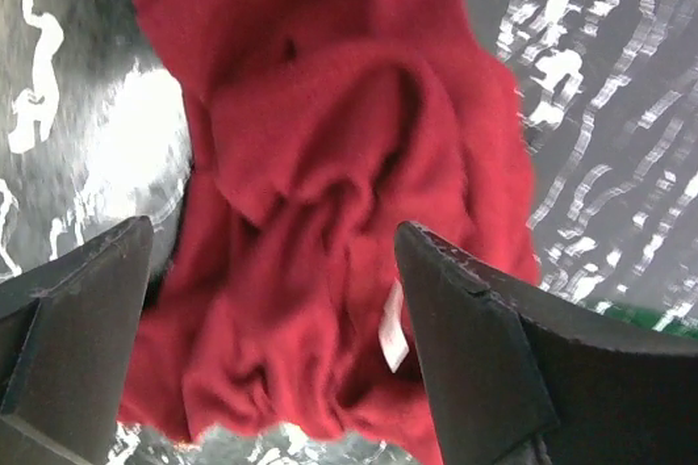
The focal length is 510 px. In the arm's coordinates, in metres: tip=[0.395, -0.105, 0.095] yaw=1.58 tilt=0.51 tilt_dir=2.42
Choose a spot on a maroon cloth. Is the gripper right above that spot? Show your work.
Maroon cloth: at (350, 109)
Where the gripper would land: (230, 161)
Gap right in the image ≈ 0.040 m
Gap up in the image ≈ 0.020 m
Image right, in the arm's axes = (cos(yaw), sin(yaw)) = (cos(1.58), sin(1.58)) = (-0.009, 1.000)
Image up, in the arm's axes = (-sin(yaw), cos(yaw)) = (-1.000, -0.009)
Move = gap right · image right + gap up · image up = 0.040 · (-0.009, 1.000) + 0.020 · (-1.000, -0.009) = (-0.020, 0.040) m
Target = tip + move = (0.395, -0.105) + (-0.020, 0.040) = (0.375, -0.065) m
Length of the move = √((-0.020)² + 0.040²) = 0.045 m
Lined up (within 0.02 m)? 0.045 ≥ 0.02, so no
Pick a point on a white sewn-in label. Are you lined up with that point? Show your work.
White sewn-in label: at (393, 343)
Where the gripper would land: (230, 161)
Gap right in the image ≈ 0.076 m
Gap up in the image ≈ -0.108 m
Image right, in the arm's axes = (cos(yaw), sin(yaw)) = (cos(1.58), sin(1.58)) = (-0.009, 1.000)
Image up, in the arm's axes = (-sin(yaw), cos(yaw)) = (-1.000, -0.009)
Move = gap right · image right + gap up · image up = 0.076 · (-0.009, 1.000) + (-0.108) · (-1.000, -0.009) = (0.107, 0.077) m
Target = tip + move = (0.395, -0.105) + (0.107, 0.077) = (0.502, -0.028) m
Length of the move = √(0.107² + 0.077²) = 0.132 m
Lined up (within 0.02 m)? 0.132 ≥ 0.02, so no
